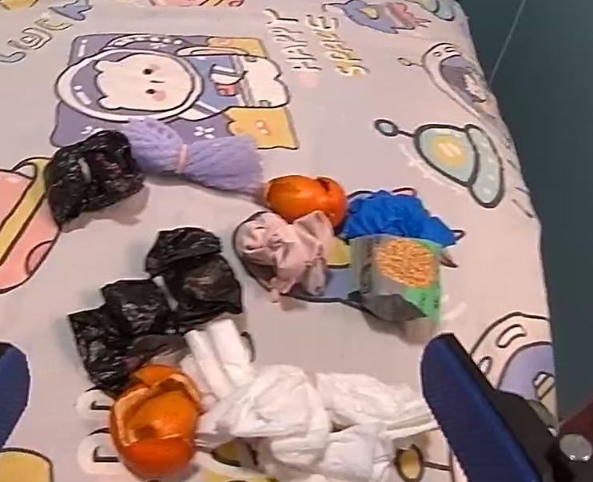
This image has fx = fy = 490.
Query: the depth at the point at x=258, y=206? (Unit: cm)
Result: Roughly 41.8 centimetres.
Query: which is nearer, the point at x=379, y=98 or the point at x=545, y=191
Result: It's the point at x=379, y=98.
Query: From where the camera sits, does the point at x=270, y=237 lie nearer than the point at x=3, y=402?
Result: No
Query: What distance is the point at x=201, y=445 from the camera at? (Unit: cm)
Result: Estimated at 25.8 centimetres.
